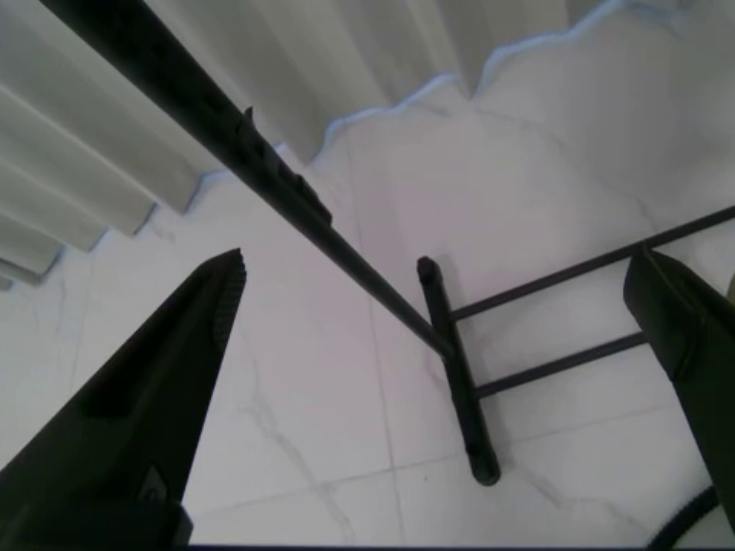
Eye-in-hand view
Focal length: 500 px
Please tell me the depth of the point at column 665, row 43 as seen from the camera.
a) 63.4 centimeters b) 95.7 centimeters
Answer:
b
Along the optical axis, what's the offset from the point at column 268, row 513 to the point at column 158, row 294?
a) 123.7 centimeters b) 66.8 centimeters c) 36.1 centimeters
Answer:
c
Straight-line distance, the point at column 665, row 43 to the point at column 268, row 513?
a) 503.8 centimeters b) 243.1 centimeters c) 117.3 centimeters d) 56.6 centimeters
Answer:
c
